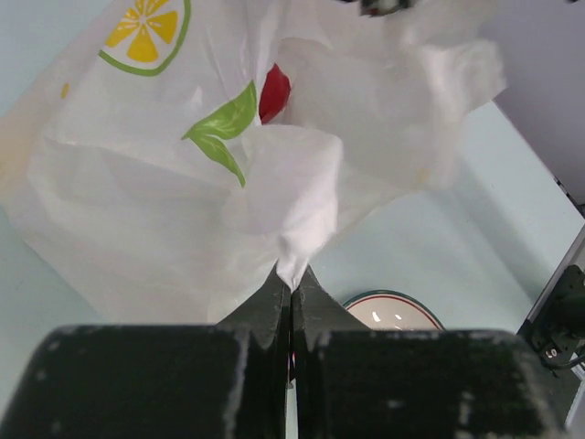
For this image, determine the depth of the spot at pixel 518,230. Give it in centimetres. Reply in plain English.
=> From the lens, the spot at pixel 518,230 is about 58.6 centimetres away.
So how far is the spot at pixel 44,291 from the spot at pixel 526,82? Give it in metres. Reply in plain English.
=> The Euclidean distance from the spot at pixel 44,291 to the spot at pixel 526,82 measures 0.851 metres.
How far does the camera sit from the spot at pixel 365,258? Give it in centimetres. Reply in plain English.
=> Measured from the camera, the spot at pixel 365,258 is 45.1 centimetres away.
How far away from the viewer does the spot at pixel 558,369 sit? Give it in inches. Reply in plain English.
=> The spot at pixel 558,369 sits 19.8 inches from the camera.
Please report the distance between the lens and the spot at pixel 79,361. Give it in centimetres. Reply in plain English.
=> In this image, the depth of the spot at pixel 79,361 is roughly 3.3 centimetres.
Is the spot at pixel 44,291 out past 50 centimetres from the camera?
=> No
